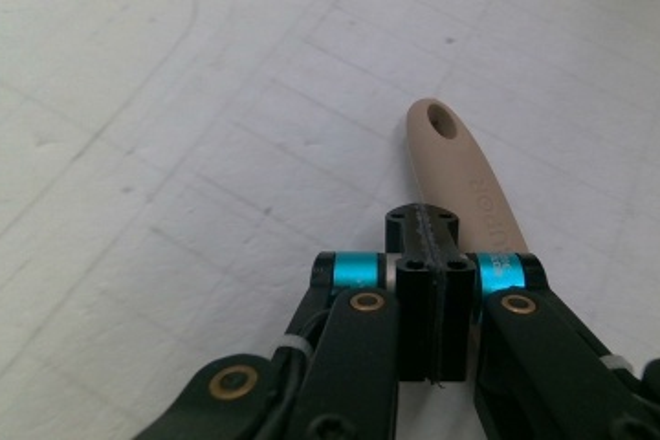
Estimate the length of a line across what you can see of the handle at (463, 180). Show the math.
Actual size: about 1.9 cm
Endpoints: (424, 200), (490, 167)
Size in pixels = sqrt((490 - 424)^2 + (200 - 167)^2) = 74 px
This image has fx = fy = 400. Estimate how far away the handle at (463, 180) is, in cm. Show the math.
Depth = focal length * actual size / size in pixels = 400 * 1.9 / 74 = 10.3 cm
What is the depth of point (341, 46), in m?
0.136
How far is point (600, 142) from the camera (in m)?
0.132
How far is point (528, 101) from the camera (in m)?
0.135
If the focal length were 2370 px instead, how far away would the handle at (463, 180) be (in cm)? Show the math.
Depth = focal length * actual size / size in pixels = 2370 * 1.9 / 74 = 60.9 cm
